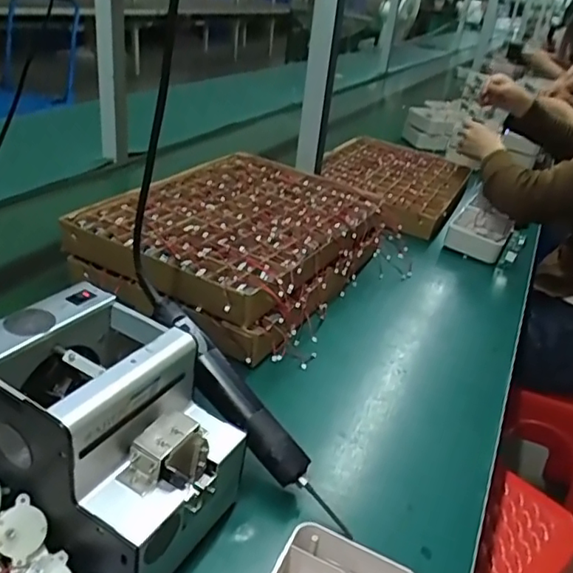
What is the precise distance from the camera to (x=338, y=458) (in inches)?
21.42

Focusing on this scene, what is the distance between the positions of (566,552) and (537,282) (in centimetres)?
51.5

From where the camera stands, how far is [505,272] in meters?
0.954

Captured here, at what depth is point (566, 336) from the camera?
1.080m

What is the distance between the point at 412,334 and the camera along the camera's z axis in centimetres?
76.5

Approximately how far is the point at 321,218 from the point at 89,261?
32.1cm

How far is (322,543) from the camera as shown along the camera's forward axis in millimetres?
424

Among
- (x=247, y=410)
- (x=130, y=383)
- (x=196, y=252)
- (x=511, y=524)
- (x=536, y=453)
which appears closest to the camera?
(x=130, y=383)

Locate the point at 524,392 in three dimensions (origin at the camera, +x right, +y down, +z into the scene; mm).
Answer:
(470, 209, 1111)

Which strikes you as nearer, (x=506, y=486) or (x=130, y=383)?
(x=130, y=383)

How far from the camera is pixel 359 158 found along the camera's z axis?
1.259 meters

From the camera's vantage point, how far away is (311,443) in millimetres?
549

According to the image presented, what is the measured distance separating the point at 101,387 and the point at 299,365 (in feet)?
0.955

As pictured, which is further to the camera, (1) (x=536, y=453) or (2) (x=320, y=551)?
(1) (x=536, y=453)

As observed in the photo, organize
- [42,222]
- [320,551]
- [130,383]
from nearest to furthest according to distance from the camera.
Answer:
[130,383]
[320,551]
[42,222]

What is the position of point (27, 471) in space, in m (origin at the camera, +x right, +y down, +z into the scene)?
(-0.175, 0.125, 0.380)

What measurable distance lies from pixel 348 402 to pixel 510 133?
37.46 inches

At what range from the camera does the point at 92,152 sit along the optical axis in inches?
48.55

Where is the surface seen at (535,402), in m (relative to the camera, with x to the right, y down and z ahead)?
(0.492, 0.228, 1.111)

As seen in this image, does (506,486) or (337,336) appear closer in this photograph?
(337,336)

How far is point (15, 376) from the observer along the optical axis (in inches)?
16.00

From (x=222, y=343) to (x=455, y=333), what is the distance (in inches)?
13.54

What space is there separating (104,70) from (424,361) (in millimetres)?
860
